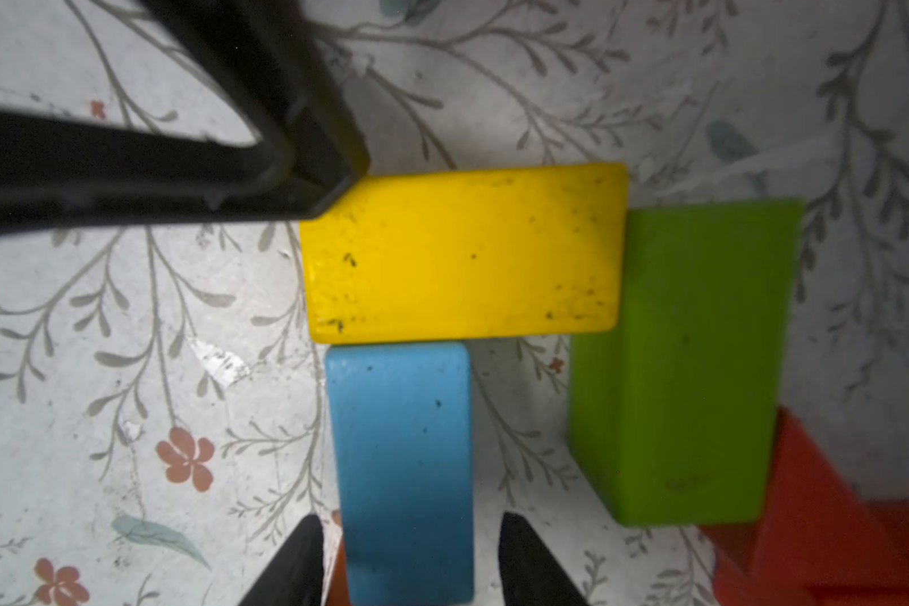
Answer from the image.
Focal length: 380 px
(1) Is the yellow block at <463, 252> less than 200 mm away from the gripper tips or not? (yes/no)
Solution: yes
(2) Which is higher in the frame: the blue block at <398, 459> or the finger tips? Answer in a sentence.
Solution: The blue block at <398, 459> is higher in the frame.
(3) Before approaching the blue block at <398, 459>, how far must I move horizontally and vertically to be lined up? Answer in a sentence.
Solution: In the plane normal to the approach direction, the tool must move to align with the blue block at <398, 459> by 4 mm to the left and 31 mm up.
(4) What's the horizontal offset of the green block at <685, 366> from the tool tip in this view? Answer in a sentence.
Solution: Measured left/right from the fingertips, the green block at <685, 366> sits 49 mm to the right.
